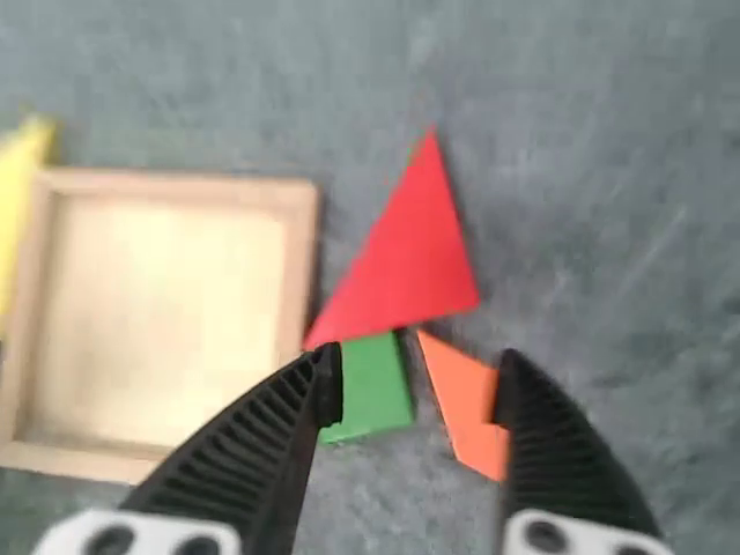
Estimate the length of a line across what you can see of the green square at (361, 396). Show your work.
Actual size ≈ 3.4 cm
Opposite edges: (351, 341), (369, 434)
Size in the image = √((369 - 351)² + (434 - 341)²) = 95 px
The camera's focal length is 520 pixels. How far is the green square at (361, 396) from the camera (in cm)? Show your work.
Distance from the camera = focal length × actual size / size in the image = 520 × 3.4 / 95 = 18.6 cm
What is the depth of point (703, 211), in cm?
18.6
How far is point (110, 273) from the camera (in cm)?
21.4
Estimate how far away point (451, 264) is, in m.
0.194
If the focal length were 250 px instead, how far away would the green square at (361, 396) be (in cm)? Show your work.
Distance from the camera = focal length × actual size / size in the image = 250 × 3.4 / 95 = 8.9 cm
